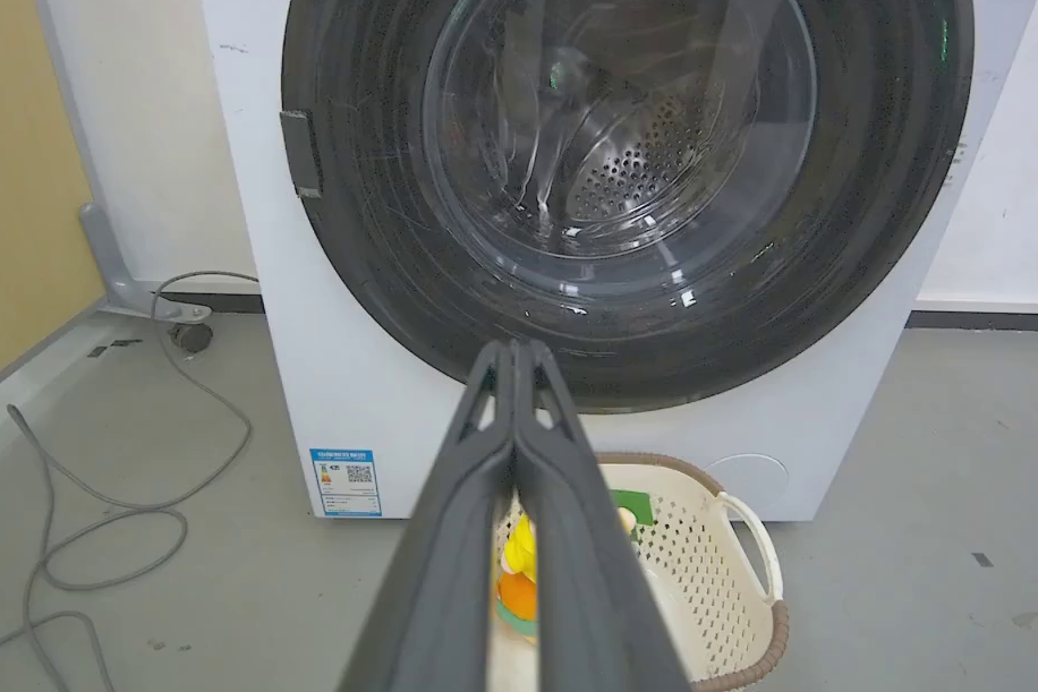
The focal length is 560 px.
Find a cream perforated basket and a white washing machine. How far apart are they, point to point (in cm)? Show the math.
Cream perforated basket: pixel (725, 614), depth ~ 52.5 cm
White washing machine: pixel (619, 133), depth ~ 48.0 cm
Offset in the image plane ~ 45.7 cm
Depth offset = 52.5 - 48.0 = 4.5 cm
Total distance = sqrt(offset in the image plane**2 + depth offset**2) = sqrt(45.7**2 + 4.5**2) = 45.9 cm
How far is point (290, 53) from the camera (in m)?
0.382
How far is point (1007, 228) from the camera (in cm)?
103.5
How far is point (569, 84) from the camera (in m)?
0.457
